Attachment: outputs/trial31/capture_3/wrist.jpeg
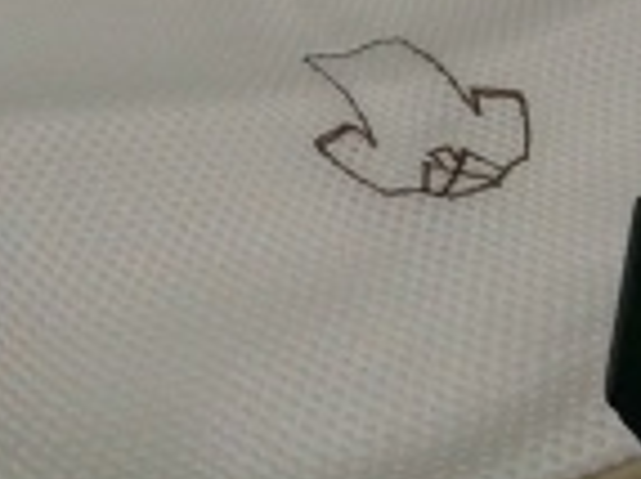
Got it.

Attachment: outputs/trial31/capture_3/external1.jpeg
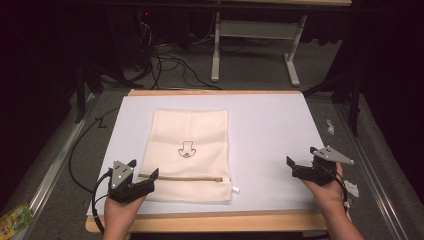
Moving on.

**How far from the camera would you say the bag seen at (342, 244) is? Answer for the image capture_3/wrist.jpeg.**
Approx. 9.6 inches.

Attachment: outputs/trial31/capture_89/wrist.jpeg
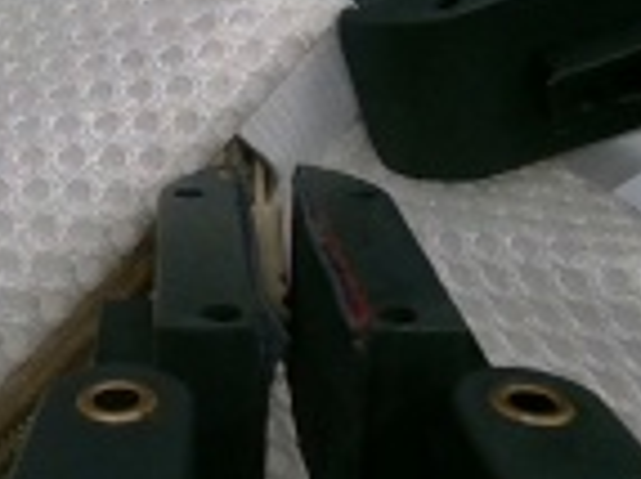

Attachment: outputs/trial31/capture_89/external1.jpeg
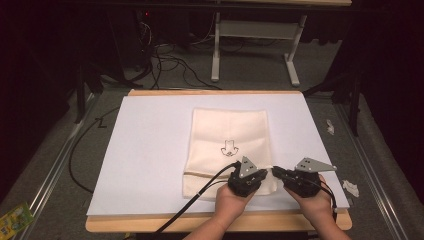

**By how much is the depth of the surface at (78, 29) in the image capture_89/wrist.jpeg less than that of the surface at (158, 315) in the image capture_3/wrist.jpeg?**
3.3 inches.

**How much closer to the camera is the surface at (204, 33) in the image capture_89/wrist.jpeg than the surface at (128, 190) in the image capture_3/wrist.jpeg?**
4.7 inches.

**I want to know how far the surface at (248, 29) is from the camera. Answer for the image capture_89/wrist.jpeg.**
Approx. 5.0 inches.

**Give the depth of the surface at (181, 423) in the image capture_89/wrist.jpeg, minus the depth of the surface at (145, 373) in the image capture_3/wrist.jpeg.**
-5.7 inches.

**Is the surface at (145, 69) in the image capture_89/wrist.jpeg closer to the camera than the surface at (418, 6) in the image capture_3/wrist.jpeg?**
Yep.

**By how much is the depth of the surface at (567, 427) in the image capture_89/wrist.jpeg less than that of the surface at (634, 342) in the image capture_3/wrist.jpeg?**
1.2 inches.

